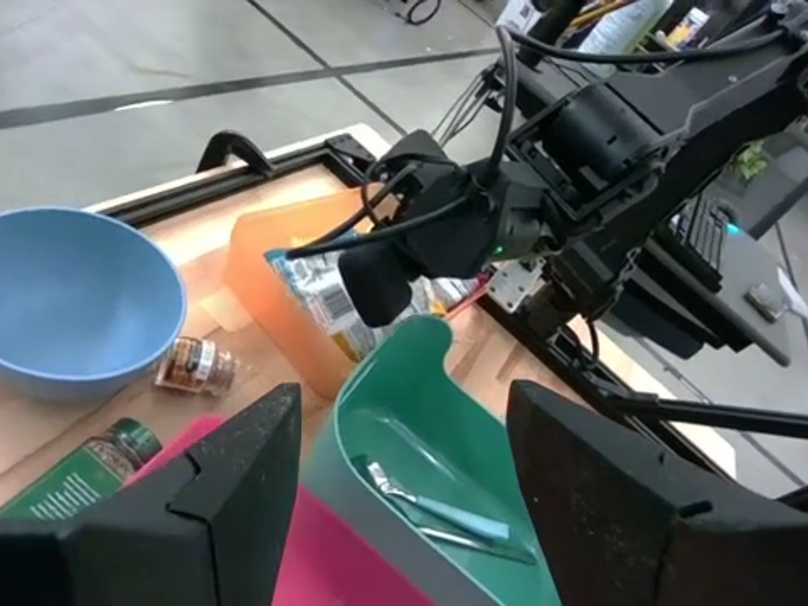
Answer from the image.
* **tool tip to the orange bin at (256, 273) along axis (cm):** 38.0
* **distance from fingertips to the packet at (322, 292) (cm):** 39.5
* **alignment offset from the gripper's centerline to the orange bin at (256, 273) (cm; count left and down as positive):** (10.4, 8.4)
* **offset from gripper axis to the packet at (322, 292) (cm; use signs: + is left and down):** (4.4, 10.1)
